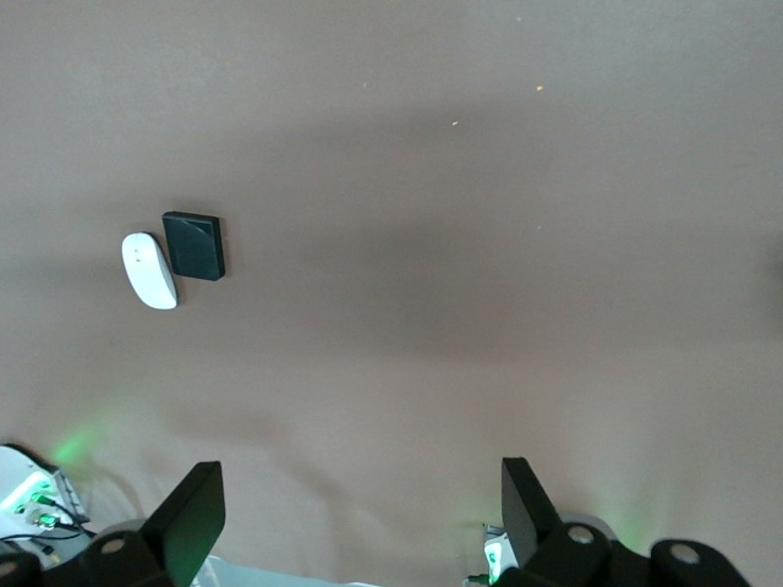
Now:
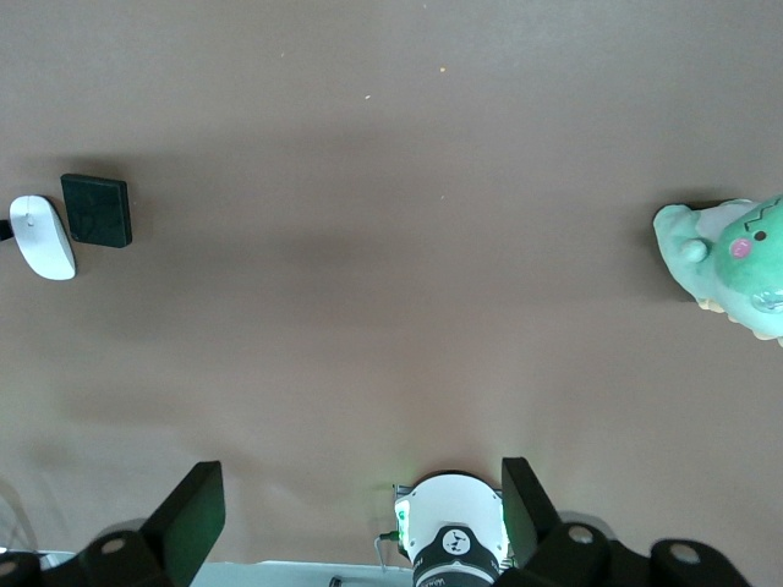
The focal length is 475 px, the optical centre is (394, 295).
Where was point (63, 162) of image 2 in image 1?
[164, 201]
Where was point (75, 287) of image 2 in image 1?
[177, 316]
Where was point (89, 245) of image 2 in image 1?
[188, 278]
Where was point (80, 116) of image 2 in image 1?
[177, 157]
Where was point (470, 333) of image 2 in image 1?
[570, 373]
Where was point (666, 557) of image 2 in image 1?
on the gripper
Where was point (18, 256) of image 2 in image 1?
[129, 288]
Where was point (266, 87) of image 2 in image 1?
[348, 119]
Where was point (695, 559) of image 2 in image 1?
on the gripper
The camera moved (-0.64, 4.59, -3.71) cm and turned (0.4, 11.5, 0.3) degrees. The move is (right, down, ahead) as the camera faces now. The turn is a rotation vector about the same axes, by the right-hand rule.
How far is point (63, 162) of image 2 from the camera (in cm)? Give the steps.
Match in image 1: (164, 201)
Lens distortion: small
Without the rotation = (164, 201) rotated by (-0.4, -11.5, -0.3) degrees = (32, 194)
Parallax in y = 194 - 162 = 32 px
Pixels from centre = 194 - 295 = -101 px
Depth = (focal length * move down - pixels from centre * move ahead) / parallax = (475 * 4.59 - (-101) * (-3.71)) / 32 = (2180.25 - 374.71) / 32 = 1805.54 / 32 = 56.4 cm
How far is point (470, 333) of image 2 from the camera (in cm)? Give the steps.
Match in image 1: (570, 373)
Lens distortion: small
Without the rotation = (570, 373) rotated by (-0.4, -11.5, -0.3) degrees = (468, 372)
Parallax in y = 372 - 333 = 39 px
Pixels from centre = 372 - 295 = 77 px
Depth = (focal length * move down - pixels from centre * move ahead) / parallax = (475 * 4.59 - 77 * (-3.71)) / 39 = (2180.25 - (-285.67)) / 39 = 2465.92 / 39 = 63.2 cm
